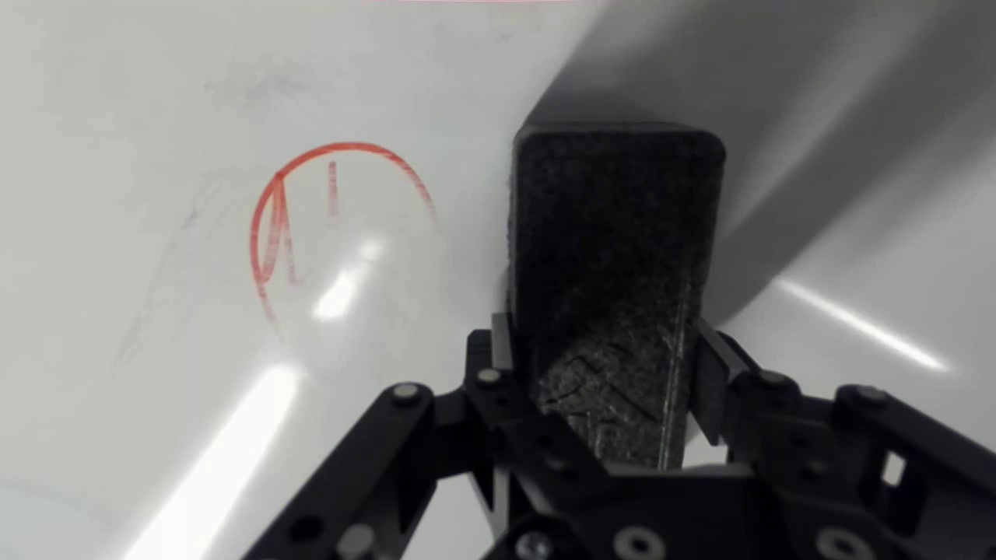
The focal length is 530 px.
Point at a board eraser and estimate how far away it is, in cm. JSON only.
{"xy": [613, 185], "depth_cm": 13.2}
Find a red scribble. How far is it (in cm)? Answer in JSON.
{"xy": [275, 193], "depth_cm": 16.5}
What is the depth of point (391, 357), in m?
0.187
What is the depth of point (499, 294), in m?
0.177
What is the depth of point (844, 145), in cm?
15.6
